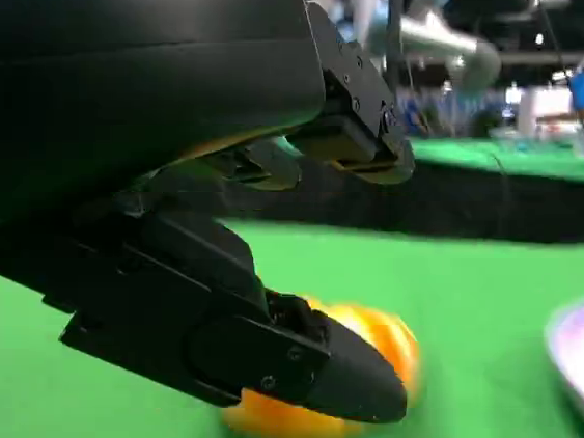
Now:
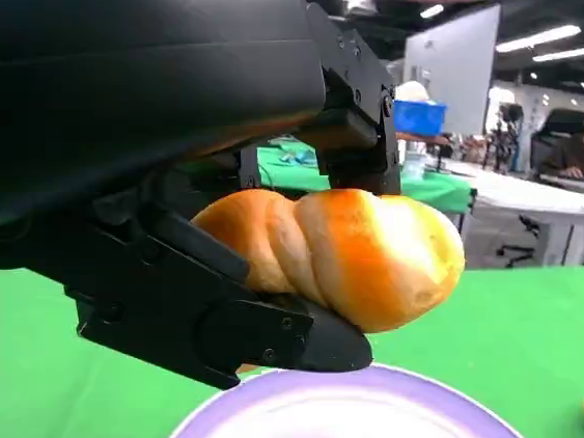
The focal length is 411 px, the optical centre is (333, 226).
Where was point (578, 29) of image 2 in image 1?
out of view
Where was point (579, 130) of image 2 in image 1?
out of view
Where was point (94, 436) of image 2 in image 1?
[455, 341]
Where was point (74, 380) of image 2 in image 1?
[410, 304]
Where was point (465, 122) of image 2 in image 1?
out of view
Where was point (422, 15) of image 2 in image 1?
out of view
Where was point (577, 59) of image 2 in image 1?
out of view
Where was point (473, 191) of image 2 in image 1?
out of view
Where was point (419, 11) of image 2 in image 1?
out of view
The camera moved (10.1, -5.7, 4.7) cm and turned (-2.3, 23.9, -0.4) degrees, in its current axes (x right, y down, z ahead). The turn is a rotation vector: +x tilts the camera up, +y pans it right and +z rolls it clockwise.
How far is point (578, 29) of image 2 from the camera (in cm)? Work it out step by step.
Same point in image 1: out of view, so can't triangulate
Estimated depth ≈ 456.1 cm
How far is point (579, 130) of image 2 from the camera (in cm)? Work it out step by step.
Same point in image 1: out of view, so can't triangulate
Estimated depth ≈ 282.3 cm
